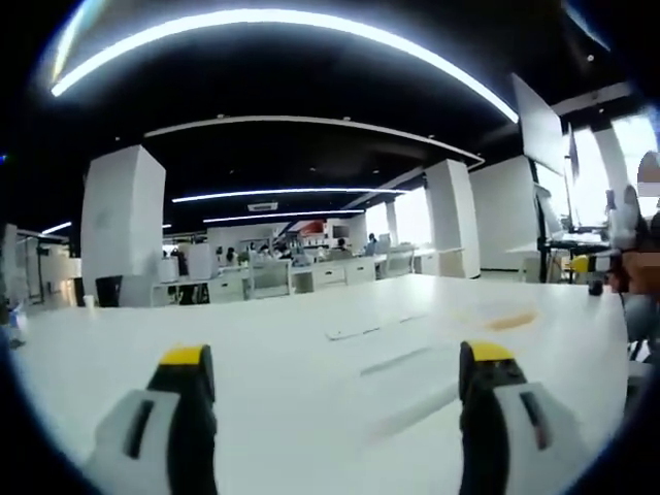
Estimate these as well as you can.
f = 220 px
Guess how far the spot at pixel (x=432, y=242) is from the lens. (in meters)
The depth is 4.734m.
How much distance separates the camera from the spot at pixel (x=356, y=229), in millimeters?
The depth is 5596mm.
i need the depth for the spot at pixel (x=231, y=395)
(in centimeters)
24.9cm or so.
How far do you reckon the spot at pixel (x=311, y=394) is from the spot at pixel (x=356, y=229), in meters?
About 5.406m.
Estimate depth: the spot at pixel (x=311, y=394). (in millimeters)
Roughly 265mm.
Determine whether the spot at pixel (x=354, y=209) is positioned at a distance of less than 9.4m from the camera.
yes
